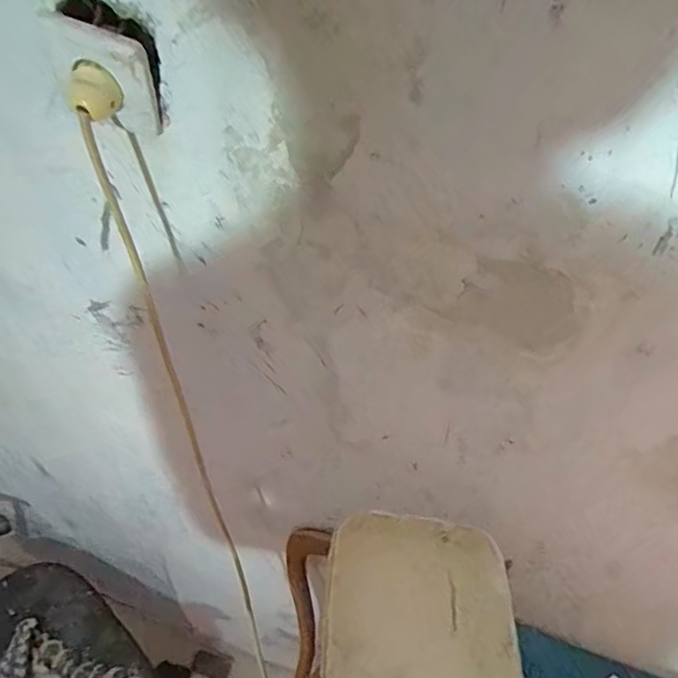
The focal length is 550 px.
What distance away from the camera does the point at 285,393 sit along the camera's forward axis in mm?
624

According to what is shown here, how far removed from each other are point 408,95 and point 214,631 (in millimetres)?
1559

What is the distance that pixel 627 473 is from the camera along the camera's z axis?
1.748ft

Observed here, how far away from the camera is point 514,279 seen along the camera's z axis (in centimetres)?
42.5

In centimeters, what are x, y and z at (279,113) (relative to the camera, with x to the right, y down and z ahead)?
(-4.2, -16.0, 39.1)

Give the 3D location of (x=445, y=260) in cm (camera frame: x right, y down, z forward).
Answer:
(8.4, -6.2, 43.4)

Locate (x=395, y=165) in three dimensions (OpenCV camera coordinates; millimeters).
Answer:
(40, -123, 391)

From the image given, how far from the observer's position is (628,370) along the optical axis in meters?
0.446

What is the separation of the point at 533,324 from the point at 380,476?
30.9 centimetres

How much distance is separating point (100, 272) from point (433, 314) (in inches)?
14.13

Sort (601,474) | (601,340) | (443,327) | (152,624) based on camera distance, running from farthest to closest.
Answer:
(152,624), (601,474), (443,327), (601,340)

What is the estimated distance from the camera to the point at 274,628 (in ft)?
4.074

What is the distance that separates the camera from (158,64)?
1.270 feet

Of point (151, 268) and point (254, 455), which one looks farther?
point (254, 455)

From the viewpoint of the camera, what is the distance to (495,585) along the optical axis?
0.591 meters

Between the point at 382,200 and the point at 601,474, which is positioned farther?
the point at 601,474

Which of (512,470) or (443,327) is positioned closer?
(443,327)

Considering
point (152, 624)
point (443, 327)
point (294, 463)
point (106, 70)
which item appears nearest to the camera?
point (106, 70)

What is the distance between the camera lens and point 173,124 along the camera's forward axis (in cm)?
43.0

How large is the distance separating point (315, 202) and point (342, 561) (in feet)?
1.206

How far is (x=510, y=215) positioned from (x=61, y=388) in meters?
0.677

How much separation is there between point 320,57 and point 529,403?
34.3 centimetres

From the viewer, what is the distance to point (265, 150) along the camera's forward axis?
418 millimetres
